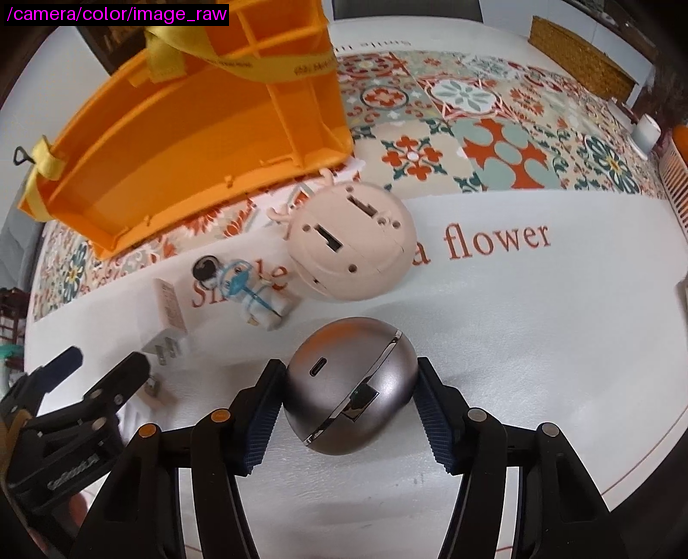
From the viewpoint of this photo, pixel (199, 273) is 0.175 meters away.
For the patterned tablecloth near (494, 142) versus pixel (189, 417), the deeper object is the patterned tablecloth near (494, 142).
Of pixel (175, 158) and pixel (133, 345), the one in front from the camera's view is pixel (175, 158).
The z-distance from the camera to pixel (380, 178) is 0.184 meters.
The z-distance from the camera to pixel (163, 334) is 0.151 meters.
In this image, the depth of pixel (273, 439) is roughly 0.142 meters.
